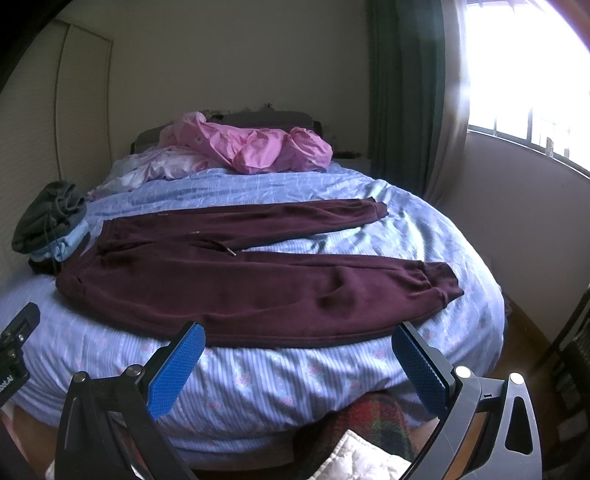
the point at [272, 115] range from camera	1.95 m
more remote of the point at [366, 365] and the point at [236, 89]	the point at [236, 89]
the point at [124, 150] to the point at [236, 89] straight line	1.42 m
the point at [121, 280] compared to the point at [124, 150], nearer	the point at [121, 280]
real distance the point at [246, 126] to the point at [121, 280]	1.93 m
estimated depth of the point at [246, 126]	1.84 m
